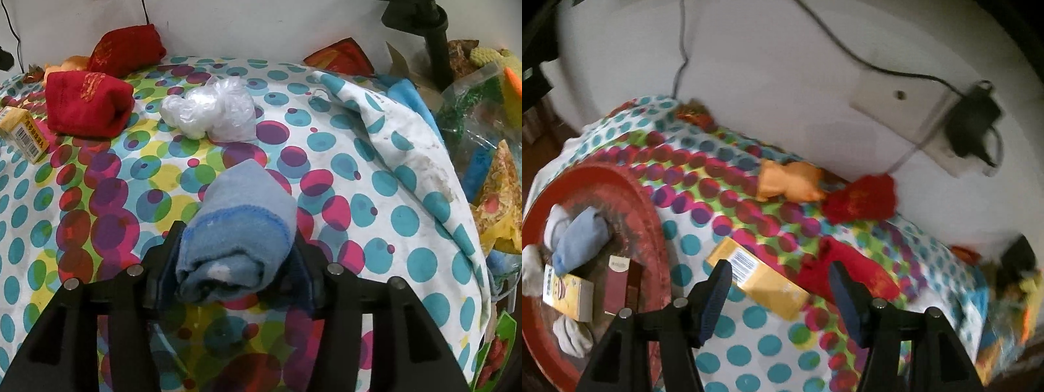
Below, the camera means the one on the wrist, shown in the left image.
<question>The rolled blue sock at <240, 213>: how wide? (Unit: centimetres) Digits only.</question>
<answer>4</answer>
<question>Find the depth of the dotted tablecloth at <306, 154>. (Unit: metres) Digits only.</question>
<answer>0.16</answer>
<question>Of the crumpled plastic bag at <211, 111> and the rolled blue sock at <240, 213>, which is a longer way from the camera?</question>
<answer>crumpled plastic bag</answer>
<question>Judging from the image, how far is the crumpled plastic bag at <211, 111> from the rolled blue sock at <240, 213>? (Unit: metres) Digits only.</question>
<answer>0.09</answer>
